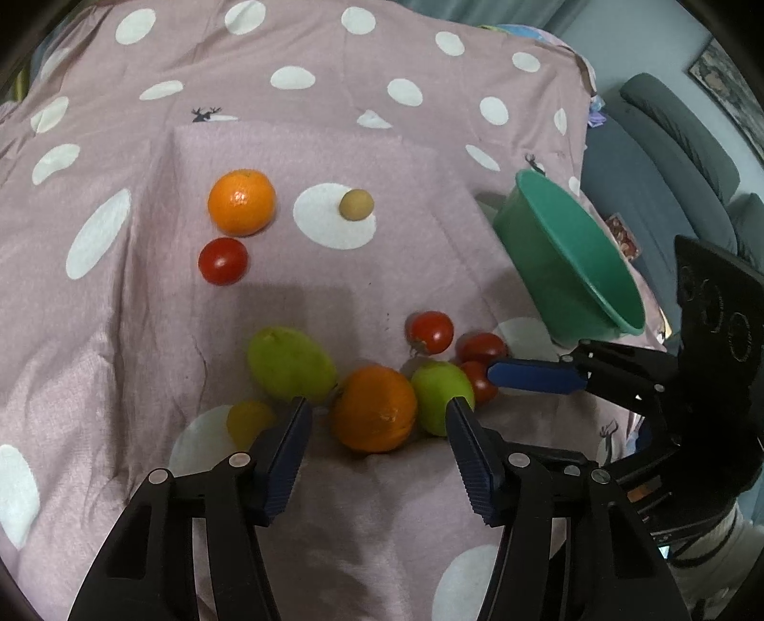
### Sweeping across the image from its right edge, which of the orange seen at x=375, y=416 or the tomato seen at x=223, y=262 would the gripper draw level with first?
the orange

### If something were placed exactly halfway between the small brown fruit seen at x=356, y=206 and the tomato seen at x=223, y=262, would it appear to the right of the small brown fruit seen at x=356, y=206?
no

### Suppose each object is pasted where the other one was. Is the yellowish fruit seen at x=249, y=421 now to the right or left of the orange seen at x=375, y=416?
right

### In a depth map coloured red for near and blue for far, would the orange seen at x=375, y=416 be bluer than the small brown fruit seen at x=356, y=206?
no

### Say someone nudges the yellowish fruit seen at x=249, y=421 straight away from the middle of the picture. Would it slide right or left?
left

